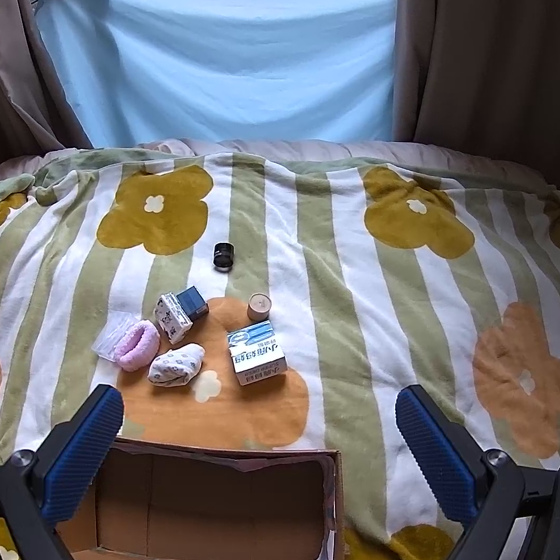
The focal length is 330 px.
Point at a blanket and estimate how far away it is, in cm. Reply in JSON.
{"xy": [364, 306], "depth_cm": 45.5}
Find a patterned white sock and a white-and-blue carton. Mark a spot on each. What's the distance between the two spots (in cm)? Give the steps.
Patterned white sock: pixel (175, 364), depth ≈ 39.0 cm
White-and-blue carton: pixel (257, 353), depth ≈ 39.3 cm
Gap in the image plane ≈ 10.4 cm
Depth gap = 39.3 - 39.0 = 0.3 cm
Straight-line distance = sqrt(gap in the image plane^2 + depth gap^2) = sqrt(10.4^2 + 0.3^2) = 10.4 cm
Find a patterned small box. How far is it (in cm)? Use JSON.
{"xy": [173, 317], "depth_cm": 43.5}
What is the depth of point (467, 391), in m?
0.36
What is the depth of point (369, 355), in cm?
42.1
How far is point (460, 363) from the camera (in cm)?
38.1
